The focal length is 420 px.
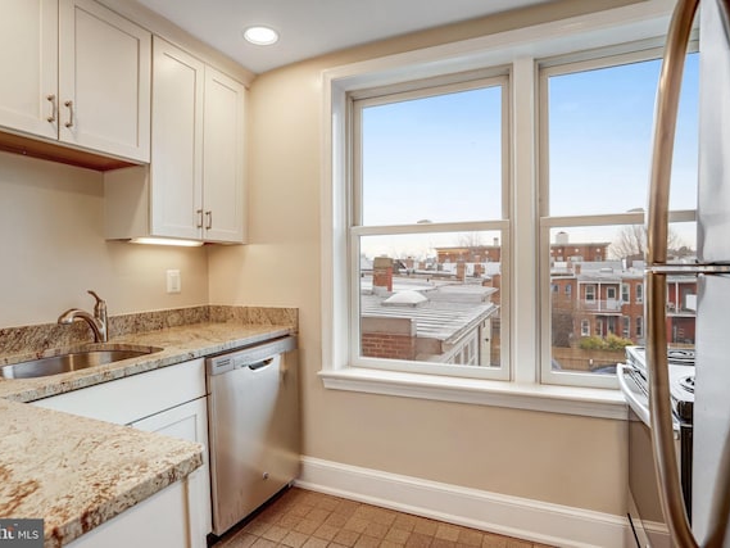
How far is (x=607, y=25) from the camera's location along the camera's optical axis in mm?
1730

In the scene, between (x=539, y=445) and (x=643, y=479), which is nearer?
(x=643, y=479)

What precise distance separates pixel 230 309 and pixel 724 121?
2427 millimetres

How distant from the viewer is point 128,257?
217 cm

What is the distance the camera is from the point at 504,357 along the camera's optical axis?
205cm

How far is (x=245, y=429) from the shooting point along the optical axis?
1927 millimetres

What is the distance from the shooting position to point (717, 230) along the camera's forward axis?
0.52 m

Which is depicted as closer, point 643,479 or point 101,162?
point 643,479

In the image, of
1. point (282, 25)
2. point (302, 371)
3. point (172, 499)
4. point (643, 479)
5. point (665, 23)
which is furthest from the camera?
point (302, 371)

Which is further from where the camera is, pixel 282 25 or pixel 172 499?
pixel 282 25

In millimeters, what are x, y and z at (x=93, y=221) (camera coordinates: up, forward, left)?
(250, 1995, 1293)

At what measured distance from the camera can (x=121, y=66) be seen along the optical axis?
177 centimetres

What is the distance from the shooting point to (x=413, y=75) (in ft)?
7.14

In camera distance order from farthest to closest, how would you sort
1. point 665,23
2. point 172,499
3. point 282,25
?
point 282,25 → point 665,23 → point 172,499

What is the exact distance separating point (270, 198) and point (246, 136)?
404mm

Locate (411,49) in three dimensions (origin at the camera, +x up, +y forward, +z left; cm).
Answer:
(112, 209, -23)

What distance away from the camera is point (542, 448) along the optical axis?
73.4 inches

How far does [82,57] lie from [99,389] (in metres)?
1.27

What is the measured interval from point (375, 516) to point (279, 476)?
52cm

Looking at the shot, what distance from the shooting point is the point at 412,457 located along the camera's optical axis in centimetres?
209

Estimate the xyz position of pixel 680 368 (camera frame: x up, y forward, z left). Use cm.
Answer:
(-26, 115, -86)

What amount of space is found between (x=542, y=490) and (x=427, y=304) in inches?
38.8

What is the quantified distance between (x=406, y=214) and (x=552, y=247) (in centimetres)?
75
